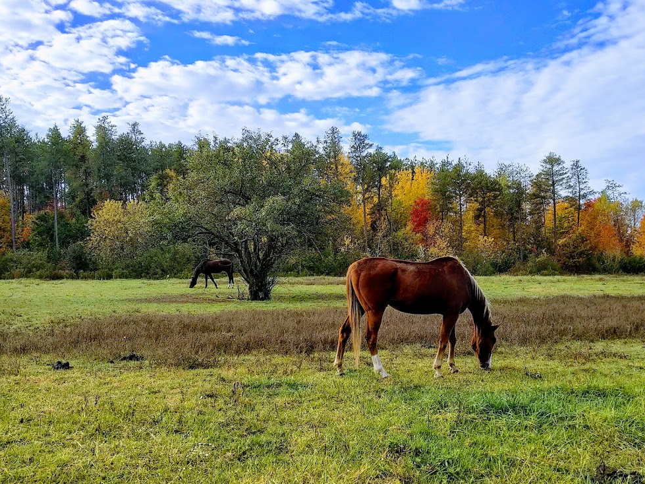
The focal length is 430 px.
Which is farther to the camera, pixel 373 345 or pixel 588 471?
pixel 373 345

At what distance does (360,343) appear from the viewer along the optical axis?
273 inches

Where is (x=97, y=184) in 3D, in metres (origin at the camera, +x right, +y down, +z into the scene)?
(-30.94, -7.95, 59.86)

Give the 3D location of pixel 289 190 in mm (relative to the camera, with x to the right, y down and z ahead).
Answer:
(-1554, -2450, 20483)

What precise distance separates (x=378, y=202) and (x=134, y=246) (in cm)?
3131

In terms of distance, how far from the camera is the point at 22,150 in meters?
52.8

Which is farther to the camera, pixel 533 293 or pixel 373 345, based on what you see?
pixel 533 293

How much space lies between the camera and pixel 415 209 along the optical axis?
53714 mm

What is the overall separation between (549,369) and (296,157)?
15.9 meters

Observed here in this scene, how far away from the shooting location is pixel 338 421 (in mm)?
4870

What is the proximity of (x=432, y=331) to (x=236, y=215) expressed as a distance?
1095 centimetres

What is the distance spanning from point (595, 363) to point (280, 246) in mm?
15065

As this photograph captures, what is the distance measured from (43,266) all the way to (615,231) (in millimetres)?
65812

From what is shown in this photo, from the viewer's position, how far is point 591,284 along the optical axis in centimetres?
2836

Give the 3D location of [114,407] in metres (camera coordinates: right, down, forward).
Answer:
(-2.53, 2.01, 5.30)

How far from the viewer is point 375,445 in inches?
164

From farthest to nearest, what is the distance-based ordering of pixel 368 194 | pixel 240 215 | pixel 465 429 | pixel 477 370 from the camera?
pixel 368 194 > pixel 240 215 > pixel 477 370 > pixel 465 429

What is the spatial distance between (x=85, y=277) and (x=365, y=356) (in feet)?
113

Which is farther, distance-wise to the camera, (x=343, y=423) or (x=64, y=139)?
(x=64, y=139)

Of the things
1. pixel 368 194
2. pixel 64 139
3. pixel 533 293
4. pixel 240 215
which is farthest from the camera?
pixel 64 139

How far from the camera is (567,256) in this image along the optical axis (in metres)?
44.8

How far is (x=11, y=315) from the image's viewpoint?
46.0ft

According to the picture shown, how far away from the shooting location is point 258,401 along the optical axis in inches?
219
